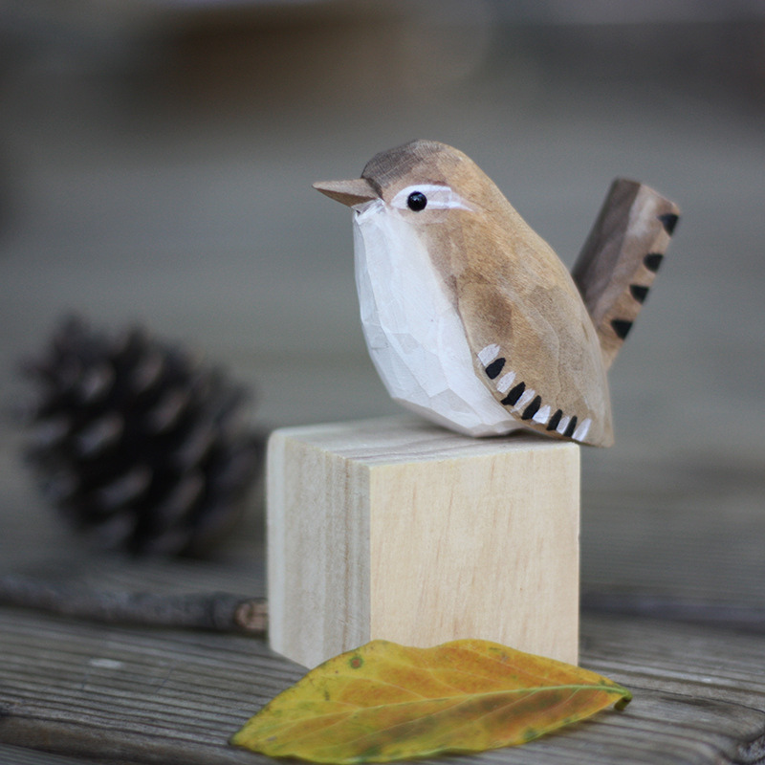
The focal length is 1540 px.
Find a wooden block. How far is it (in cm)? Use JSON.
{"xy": [422, 538], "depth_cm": 31.0}
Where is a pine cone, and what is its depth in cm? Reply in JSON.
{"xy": [140, 441], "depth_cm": 40.0}
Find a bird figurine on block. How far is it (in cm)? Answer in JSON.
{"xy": [494, 295], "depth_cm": 31.7}
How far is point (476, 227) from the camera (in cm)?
31.7
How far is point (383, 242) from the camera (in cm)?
31.7
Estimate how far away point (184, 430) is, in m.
0.41
